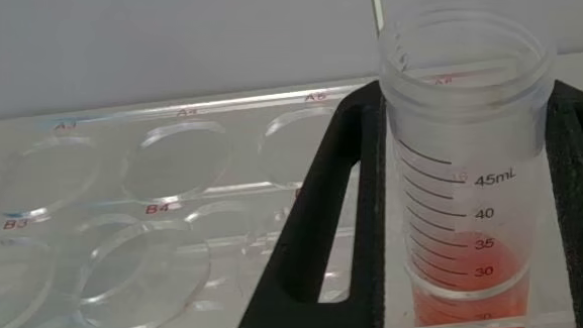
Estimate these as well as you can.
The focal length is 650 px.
The estimated depth of the surface at column 495, row 112 from the camera is 4 in.
Comparing the surface at column 257, row 237 with the surface at column 213, row 102, the object at greater depth is the surface at column 213, row 102.
In this image, the depth of the surface at column 192, row 85 is roughly 13 in.
Taking depth into account, the surface at column 213, row 102 and the surface at column 495, row 112 are 9 in apart.
Measured from the camera, the surface at column 175, row 160 is 12 in away.
A string stretched from the surface at column 192, row 85 to the surface at column 115, row 239 would measure 4 in.
The surface at column 115, row 239 sits 10 in from the camera.
